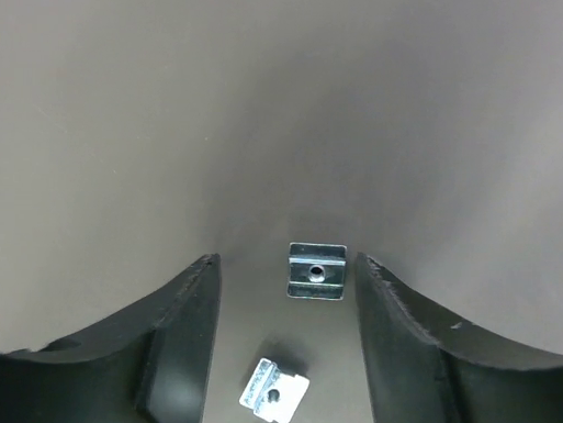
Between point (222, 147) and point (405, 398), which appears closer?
point (405, 398)

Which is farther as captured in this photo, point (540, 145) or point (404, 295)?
point (540, 145)

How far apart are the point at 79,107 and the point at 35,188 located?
0.034 meters

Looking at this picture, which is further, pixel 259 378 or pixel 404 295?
pixel 259 378

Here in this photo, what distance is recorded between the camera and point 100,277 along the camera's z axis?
0.158m

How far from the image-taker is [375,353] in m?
0.111

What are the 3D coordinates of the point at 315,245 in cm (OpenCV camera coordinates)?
(1.2, 1.2, 15.2)

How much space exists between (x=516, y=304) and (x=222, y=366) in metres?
0.109

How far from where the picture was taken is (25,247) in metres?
0.159

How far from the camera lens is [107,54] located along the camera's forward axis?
0.150m

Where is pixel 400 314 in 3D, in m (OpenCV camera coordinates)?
(0.025, 0.022, 0.091)

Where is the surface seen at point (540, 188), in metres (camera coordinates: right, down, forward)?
(0.089, -0.008, 0.146)

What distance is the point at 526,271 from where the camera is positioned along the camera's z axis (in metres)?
0.149

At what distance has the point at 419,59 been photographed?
0.472 ft

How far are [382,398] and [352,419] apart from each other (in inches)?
2.48

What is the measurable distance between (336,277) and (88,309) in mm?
93

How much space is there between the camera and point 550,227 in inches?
5.80

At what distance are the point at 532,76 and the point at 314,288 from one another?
0.339 ft

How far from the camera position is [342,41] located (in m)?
0.145

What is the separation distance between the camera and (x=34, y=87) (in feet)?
0.500

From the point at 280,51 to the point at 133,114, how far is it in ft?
0.185
